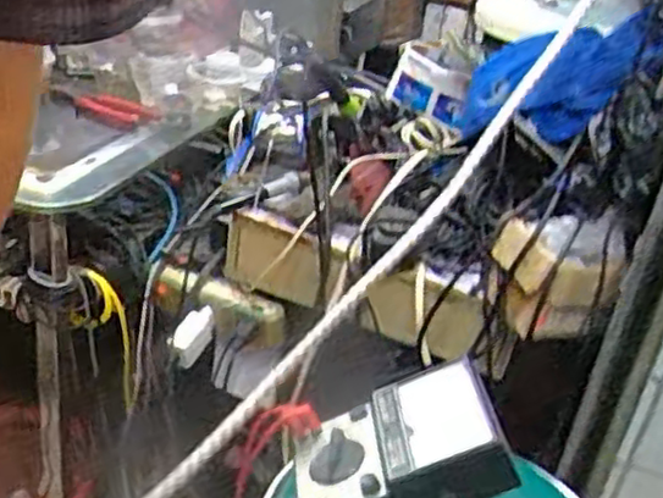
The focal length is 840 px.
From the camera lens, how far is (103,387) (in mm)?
1020

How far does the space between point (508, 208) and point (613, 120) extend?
0.455 ft

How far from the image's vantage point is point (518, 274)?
806 millimetres

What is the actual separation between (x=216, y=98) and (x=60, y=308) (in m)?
0.36

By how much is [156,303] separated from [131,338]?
53mm

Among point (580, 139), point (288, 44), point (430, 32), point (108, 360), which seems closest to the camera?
point (580, 139)

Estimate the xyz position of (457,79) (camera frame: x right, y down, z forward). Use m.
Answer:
(0.154, -0.207, 1.044)

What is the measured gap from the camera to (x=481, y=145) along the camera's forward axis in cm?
51.6

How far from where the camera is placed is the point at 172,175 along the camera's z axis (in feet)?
3.64

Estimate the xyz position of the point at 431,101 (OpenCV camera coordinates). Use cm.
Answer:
(12.1, -17.7, 102.8)

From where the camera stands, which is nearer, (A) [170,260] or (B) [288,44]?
(A) [170,260]

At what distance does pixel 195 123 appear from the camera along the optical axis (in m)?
1.04

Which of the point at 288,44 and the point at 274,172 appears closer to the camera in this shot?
the point at 274,172

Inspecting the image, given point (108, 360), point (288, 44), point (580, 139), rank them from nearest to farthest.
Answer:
point (580, 139)
point (108, 360)
point (288, 44)

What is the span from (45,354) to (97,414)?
13.1 centimetres

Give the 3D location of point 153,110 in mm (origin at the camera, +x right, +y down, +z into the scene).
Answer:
(-223, -173, 1049)

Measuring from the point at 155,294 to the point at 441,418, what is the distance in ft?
1.56

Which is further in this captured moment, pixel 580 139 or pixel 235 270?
pixel 235 270

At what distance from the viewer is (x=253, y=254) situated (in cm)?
94.9

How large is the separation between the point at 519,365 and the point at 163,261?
17.54 inches

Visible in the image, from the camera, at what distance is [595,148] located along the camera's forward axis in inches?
30.80

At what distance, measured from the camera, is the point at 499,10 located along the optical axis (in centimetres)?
133.3

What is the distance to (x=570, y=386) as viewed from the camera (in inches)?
32.35
